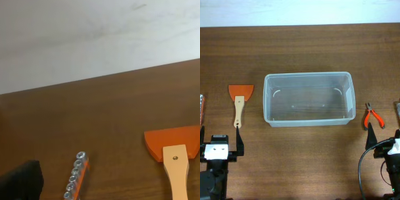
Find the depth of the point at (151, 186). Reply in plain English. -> Seen from the camera, the point at (151, 186) lies at a depth of 279 millimetres.
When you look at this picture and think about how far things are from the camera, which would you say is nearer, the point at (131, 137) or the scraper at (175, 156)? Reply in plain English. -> Between the point at (131, 137) and the scraper at (175, 156), the one closer to the camera is the scraper at (175, 156).
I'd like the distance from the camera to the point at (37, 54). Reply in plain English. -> The range from the camera to the point at (37, 54) is 672 millimetres.
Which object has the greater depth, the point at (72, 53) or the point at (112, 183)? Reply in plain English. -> Measured from the camera, the farther of the point at (72, 53) and the point at (112, 183) is the point at (72, 53).
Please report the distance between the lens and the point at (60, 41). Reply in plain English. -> The distance from the camera to the point at (60, 41) is 637 millimetres.
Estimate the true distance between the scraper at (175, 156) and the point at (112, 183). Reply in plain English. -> From the scraper at (175, 156) to the point at (112, 183) it is 96 millimetres.
